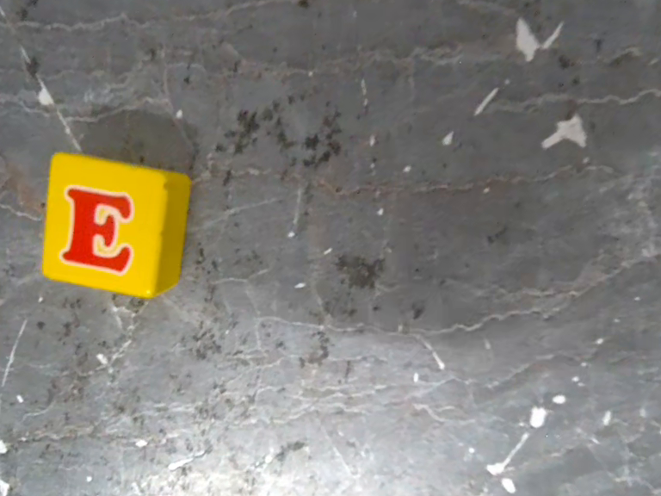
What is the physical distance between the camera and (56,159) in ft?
0.467

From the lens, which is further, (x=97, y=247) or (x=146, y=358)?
(x=146, y=358)

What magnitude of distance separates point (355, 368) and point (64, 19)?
0.116 metres

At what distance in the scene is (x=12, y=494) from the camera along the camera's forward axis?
0.172 m

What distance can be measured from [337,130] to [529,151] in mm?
51

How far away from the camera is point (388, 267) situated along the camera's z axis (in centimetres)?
15.7

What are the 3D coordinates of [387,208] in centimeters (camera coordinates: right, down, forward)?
(1.5, -1.0, 15.5)

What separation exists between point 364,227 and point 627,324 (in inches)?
2.98

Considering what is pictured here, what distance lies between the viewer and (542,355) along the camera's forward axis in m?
0.156

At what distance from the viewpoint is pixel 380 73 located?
0.499 feet

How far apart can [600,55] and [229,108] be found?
97 mm

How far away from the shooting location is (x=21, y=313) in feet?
0.547

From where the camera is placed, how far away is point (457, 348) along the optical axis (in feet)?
0.517

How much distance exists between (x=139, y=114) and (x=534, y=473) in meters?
0.143

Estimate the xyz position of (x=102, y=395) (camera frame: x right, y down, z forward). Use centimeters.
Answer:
(-6.5, 4.0, 16.7)

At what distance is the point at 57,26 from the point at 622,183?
15.4 cm

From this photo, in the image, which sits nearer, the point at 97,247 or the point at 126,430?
the point at 97,247

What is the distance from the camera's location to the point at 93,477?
17.0 cm

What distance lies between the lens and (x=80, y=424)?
0.553 ft

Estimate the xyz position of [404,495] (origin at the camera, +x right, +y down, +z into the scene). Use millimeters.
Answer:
(21, 67, 163)
